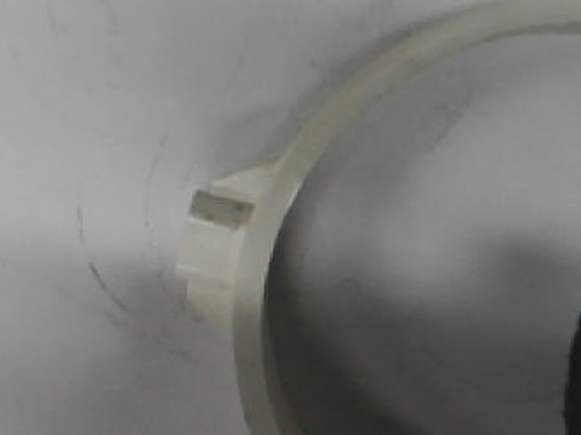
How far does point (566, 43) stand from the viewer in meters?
0.172

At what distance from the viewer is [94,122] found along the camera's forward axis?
0.177 m

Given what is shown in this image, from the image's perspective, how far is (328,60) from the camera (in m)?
0.174

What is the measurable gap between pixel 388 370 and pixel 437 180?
0.041 m

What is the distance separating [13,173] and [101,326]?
1.45 inches

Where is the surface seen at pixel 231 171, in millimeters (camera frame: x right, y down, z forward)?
(-12, -9, 176)

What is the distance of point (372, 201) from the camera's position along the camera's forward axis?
17.7 centimetres

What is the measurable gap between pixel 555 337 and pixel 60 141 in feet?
0.358

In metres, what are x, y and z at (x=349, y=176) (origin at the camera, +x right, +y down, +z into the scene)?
(0.012, -0.008, 0.176)

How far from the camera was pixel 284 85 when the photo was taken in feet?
0.573

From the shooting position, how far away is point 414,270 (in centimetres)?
17.8

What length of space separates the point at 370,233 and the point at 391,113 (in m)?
0.025

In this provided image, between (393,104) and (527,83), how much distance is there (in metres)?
0.027

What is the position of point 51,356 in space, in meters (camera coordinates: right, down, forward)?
(-0.051, 0.029, 0.183)

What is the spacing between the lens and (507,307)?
0.584 ft

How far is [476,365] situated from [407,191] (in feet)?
0.127

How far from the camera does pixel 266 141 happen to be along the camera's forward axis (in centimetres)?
17.6

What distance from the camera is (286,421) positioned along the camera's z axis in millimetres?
171
